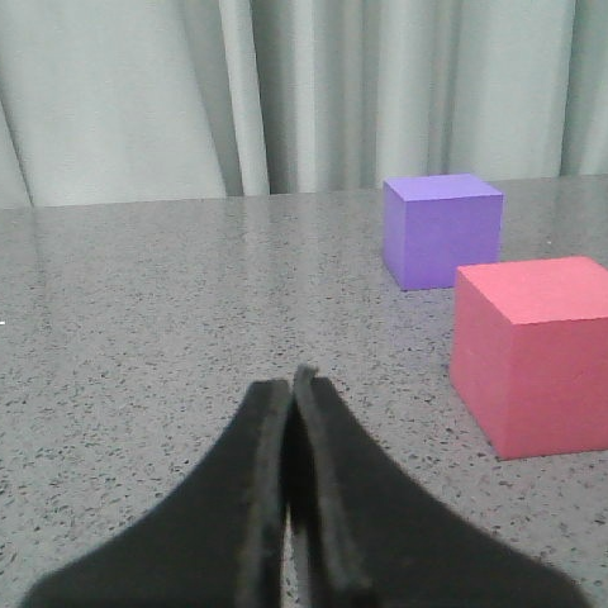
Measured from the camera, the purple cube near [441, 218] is 38.0 cm away.
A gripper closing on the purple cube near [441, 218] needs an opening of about 7.6 cm.
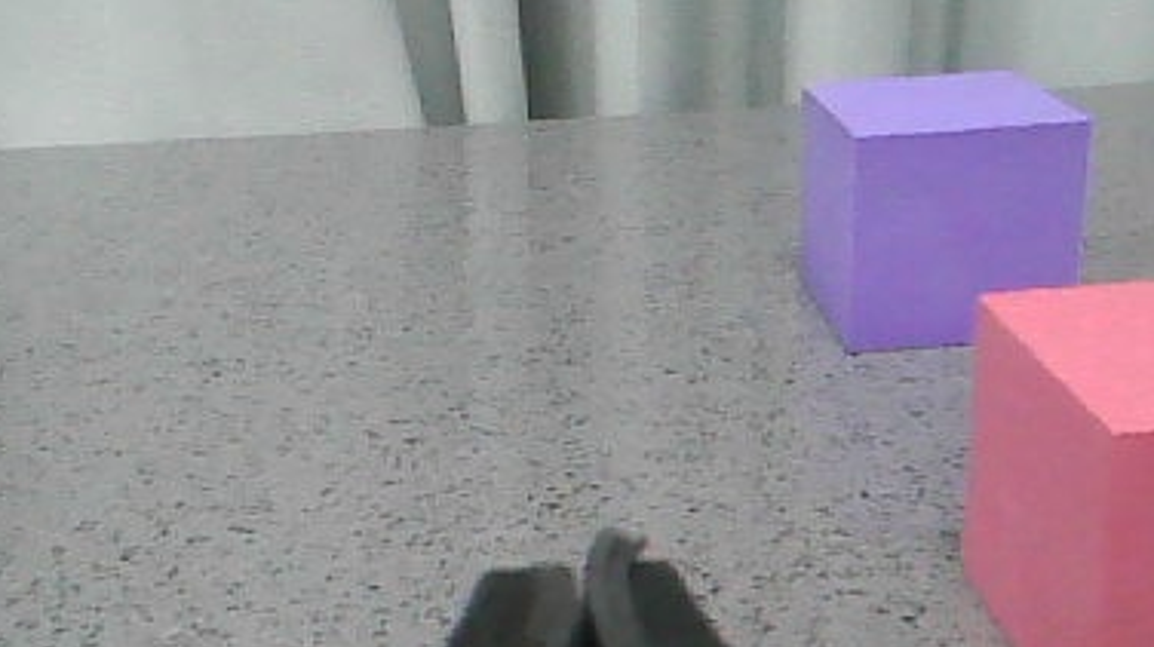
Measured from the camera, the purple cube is 38.1 cm away.
